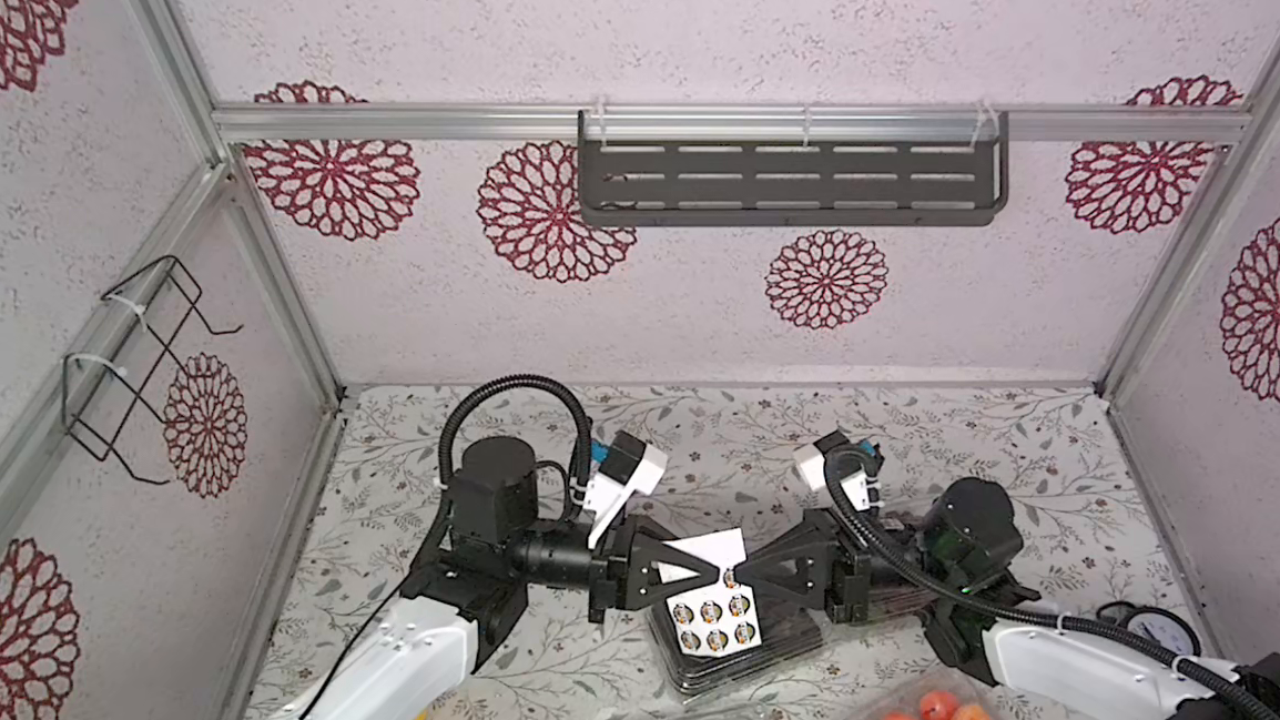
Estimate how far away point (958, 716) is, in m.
0.861
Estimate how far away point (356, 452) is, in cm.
117.2
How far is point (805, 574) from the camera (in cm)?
69.3
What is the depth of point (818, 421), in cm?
120.3
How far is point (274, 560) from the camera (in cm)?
110.4
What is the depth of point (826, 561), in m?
0.677
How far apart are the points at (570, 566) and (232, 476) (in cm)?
59.5
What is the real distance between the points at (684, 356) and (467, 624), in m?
0.729
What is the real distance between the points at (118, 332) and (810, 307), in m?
0.828
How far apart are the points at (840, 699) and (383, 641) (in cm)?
55.3
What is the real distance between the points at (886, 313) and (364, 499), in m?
0.776
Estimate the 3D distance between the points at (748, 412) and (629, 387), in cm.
18.3
